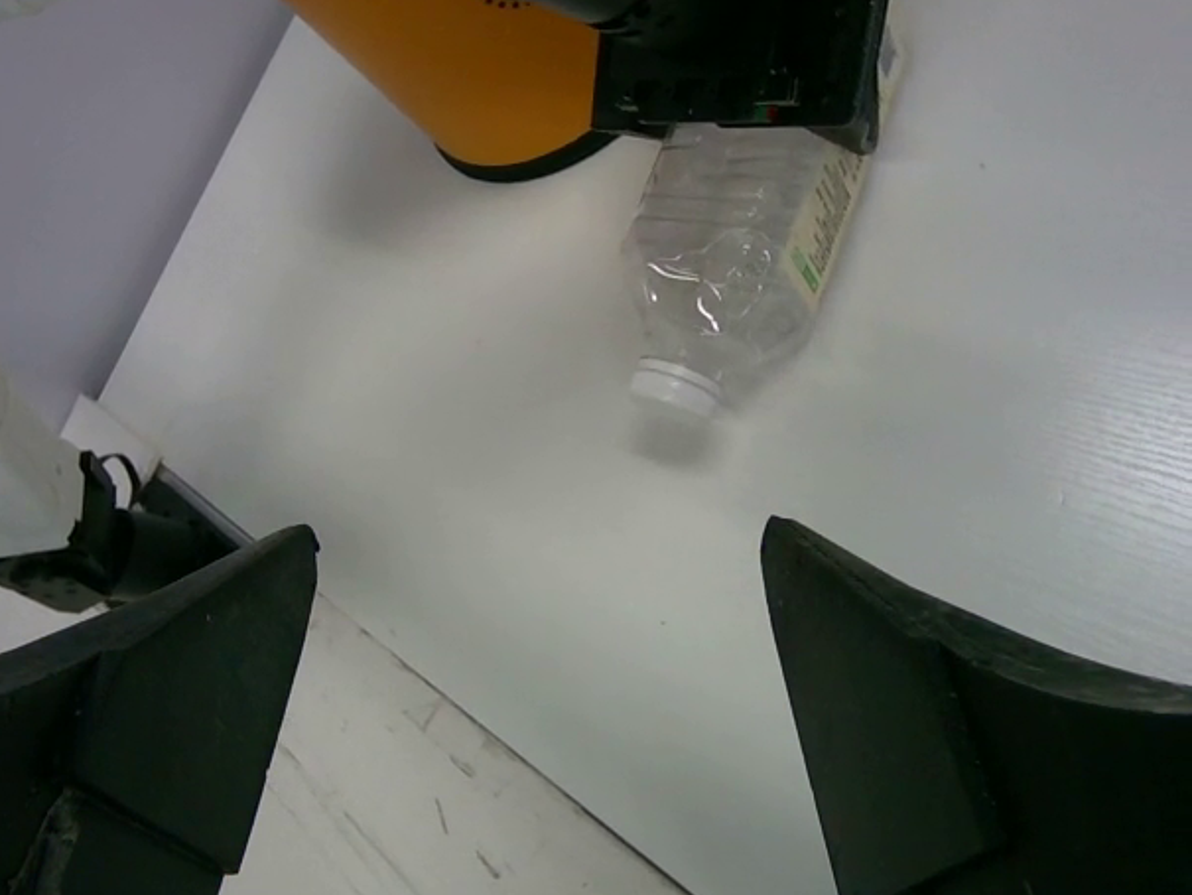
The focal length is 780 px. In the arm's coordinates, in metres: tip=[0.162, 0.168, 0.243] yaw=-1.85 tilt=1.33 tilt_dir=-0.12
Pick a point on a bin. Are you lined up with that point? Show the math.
Bin: pixel (463, 68)
Going straight down, the gripper lands at: (838, 661)
Error right in the image ≈ -0.121 m
Error up in the image ≈ 0.299 m
Image right, in the arm's axes = (cos(yaw), sin(yaw)) = (cos(-1.85), sin(-1.85)) = (-0.276, -0.961)
Image up, in the arm's axes = (-sin(yaw), cos(yaw)) = (0.961, -0.276)
Move = error right × image right + error up × image up = -0.121 × (-0.276, -0.961) + 0.299 × (0.961, -0.276) = (0.321, 0.034) m
Target = tip + move = (0.162, 0.168) + (0.321, 0.034) = (0.483, 0.202) m
Length of the move = √(0.321² + 0.034²) = 0.323 m
Lined up (within 0.02 m)? 0.323 ≥ 0.02, so no
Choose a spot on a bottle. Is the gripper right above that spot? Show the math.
Bottle: pixel (739, 275)
Going straight down, the gripper lands at: (838, 661)
Error right in the image ≈ 0.001 m
Error up in the image ≈ 0.147 m
Image right, in the arm's axes = (cos(yaw), sin(yaw)) = (cos(-1.85), sin(-1.85)) = (-0.276, -0.961)
Image up, in the arm's axes = (-sin(yaw), cos(yaw)) = (0.961, -0.276)
Move = error right × image right + error up × image up = 0.001 × (-0.276, -0.961) + 0.147 × (0.961, -0.276) = (0.141, -0.042) m
Target = tip + move = (0.162, 0.168) + (0.141, -0.042) = (0.303, 0.126) m
Length of the move = √(0.141² + (-0.042)²) = 0.147 m
Lined up (within 0.02 m)? 0.147 ≥ 0.02, so no
